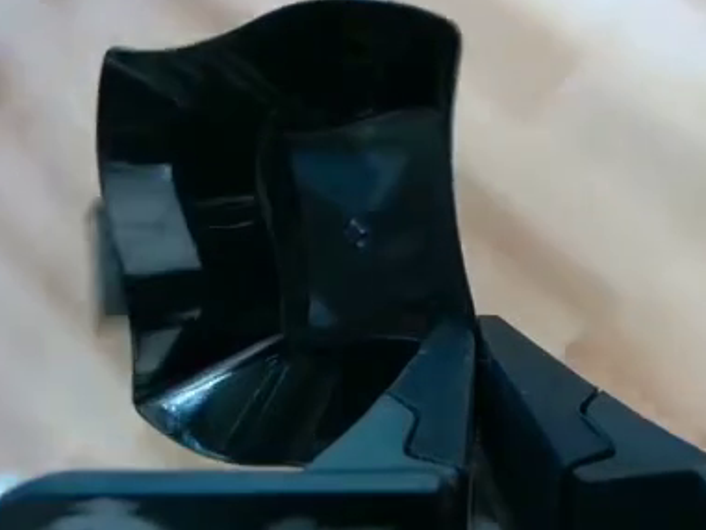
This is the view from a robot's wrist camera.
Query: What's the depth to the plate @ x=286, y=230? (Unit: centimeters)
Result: Looks like 14.4 centimeters.
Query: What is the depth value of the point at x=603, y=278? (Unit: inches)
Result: Around 9.8 inches.
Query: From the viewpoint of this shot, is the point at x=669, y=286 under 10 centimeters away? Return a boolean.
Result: False
